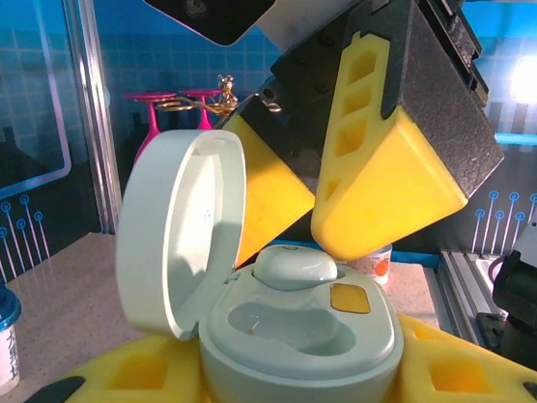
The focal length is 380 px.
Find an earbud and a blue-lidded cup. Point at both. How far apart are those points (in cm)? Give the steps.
Earbud: pixel (288, 268), depth ~ 9.0 cm
Blue-lidded cup: pixel (2, 302), depth ~ 40.6 cm
Difference across the image ~ 33.1 cm
Depth difference = 40.6 - 9.0 = 31.6 cm
Total distance = sqrt(difference across the image**2 + depth difference**2) = sqrt(33.1**2 + 31.6**2) = 45.8 cm
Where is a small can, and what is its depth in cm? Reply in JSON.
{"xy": [374, 265], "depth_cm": 62.6}
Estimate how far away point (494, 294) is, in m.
0.439
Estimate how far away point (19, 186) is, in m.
0.641
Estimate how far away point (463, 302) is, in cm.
60.2
